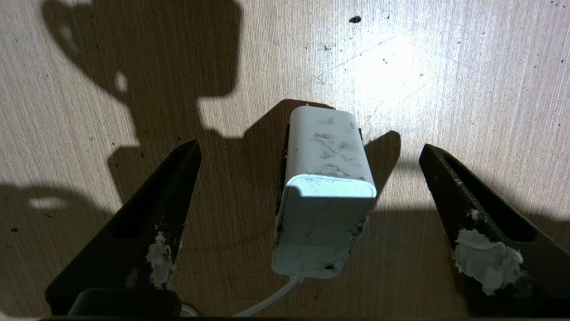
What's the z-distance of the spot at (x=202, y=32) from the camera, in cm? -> 13 cm from the camera.
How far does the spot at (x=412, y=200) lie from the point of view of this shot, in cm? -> The depth is 16 cm.
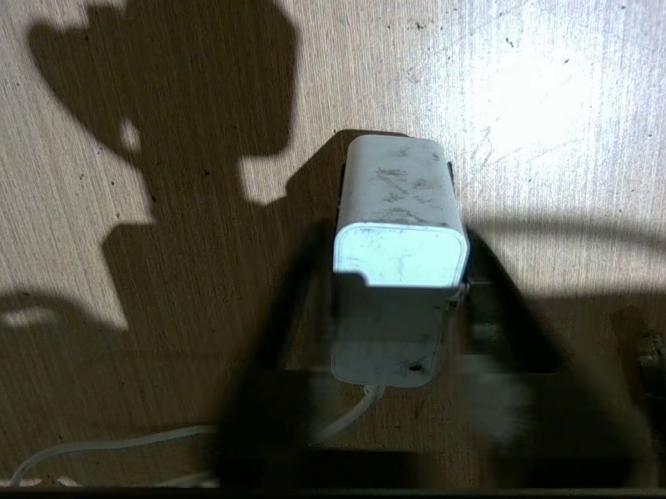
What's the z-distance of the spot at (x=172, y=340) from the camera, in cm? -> 18 cm from the camera.
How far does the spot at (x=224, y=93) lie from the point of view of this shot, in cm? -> The depth is 14 cm.
